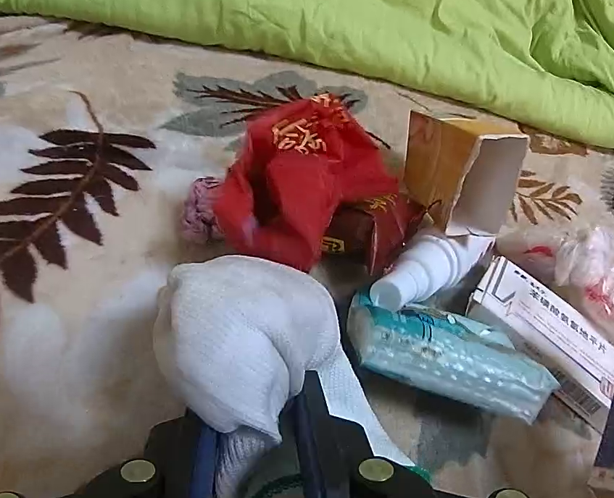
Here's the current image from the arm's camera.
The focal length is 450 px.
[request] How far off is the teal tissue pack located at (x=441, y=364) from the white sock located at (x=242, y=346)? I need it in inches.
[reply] Best guess: 3.0 inches.
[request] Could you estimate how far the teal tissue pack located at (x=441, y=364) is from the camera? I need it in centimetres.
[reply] Depth: 13.8 centimetres.
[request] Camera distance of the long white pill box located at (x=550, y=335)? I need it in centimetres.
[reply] The long white pill box located at (x=550, y=335) sits about 19.3 centimetres away.
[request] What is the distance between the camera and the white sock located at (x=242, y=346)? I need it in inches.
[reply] Its depth is about 3.5 inches.
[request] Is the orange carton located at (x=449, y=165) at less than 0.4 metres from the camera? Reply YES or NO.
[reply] YES
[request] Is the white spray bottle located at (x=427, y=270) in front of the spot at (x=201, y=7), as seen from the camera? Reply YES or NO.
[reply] YES
